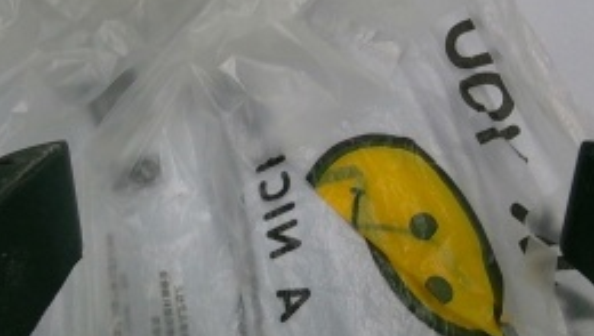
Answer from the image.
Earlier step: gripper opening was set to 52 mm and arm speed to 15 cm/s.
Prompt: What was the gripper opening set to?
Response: The gripper opening was set to 52 mm.

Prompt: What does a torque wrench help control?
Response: How tightly a fastener is turned

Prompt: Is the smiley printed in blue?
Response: No, it's yellow.

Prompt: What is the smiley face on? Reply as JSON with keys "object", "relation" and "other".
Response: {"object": "smiley face", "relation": "on", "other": "bag"}

Prompt: How far away does the bag seen at <266, 177> sit from the point where this was shot? Give it in millimeters. Answer in a sentence.
Response: The bag seen at <266, 177> lies at roughly 222 mm from the camera.

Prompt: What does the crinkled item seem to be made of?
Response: Thin translucent plastic

